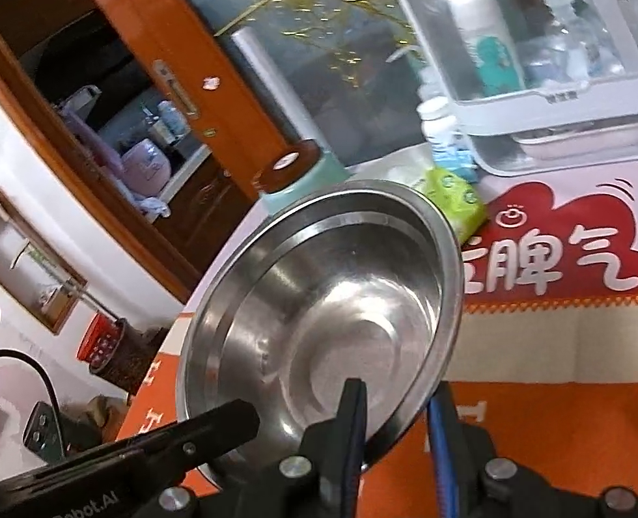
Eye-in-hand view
Operator: The spot at x=212, y=377 is how far from the camera? Roughly is fine. Spell it out.
Robot: Eight inches
Operator: How far away from the viewer does the spot at x=549, y=295 sit? Roughly is fine. Spell it out.
Robot: Twelve inches
Operator: does the spot at x=127, y=71 sit closer to the lens than the spot at x=429, y=152 does
(Y/N)
Robot: N
Operator: Where along the depth axis is the spot at x=95, y=494, counting from the camera? Roughly is fine. Spell it out.
Robot: Three inches
Operator: How far away from the viewer does the spot at x=572, y=192 sit? Roughly is fine. Spell it out.
Robot: Fourteen inches
